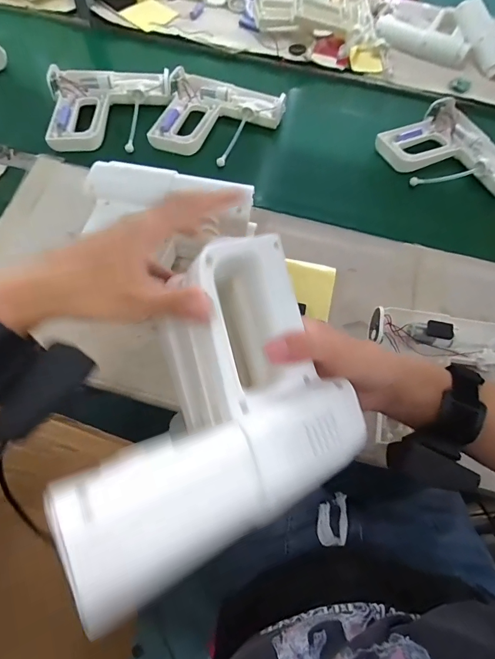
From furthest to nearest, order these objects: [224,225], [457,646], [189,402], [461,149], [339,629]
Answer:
[461,149]
[224,225]
[339,629]
[457,646]
[189,402]

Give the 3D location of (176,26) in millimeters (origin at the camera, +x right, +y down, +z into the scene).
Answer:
(-155, -658, 826)

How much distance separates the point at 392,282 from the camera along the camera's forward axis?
0.578 metres

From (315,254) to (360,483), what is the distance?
0.379 meters

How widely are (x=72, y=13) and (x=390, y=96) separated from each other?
711 millimetres

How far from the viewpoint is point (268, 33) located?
2.730 ft

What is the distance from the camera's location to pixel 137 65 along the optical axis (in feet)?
3.026

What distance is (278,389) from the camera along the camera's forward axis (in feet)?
0.863

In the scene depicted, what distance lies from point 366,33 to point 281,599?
1.121 m

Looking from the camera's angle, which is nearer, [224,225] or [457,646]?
[457,646]

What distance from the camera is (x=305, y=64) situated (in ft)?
2.603

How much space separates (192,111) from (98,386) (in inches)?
20.92

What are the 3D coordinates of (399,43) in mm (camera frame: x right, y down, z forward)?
(343, -647, 858)

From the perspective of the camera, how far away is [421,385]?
31.4 cm

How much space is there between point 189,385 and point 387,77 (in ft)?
2.704

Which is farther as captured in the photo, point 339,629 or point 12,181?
point 12,181

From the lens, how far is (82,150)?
66.6 centimetres

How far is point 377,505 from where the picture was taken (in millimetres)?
598

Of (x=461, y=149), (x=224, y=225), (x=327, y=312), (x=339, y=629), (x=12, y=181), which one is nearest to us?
(x=339, y=629)

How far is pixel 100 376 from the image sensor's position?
1.593 feet

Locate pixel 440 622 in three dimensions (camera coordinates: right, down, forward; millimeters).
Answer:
(193, 293, 380)

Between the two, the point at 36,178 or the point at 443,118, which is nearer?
the point at 36,178

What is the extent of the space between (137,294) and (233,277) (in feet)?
0.283
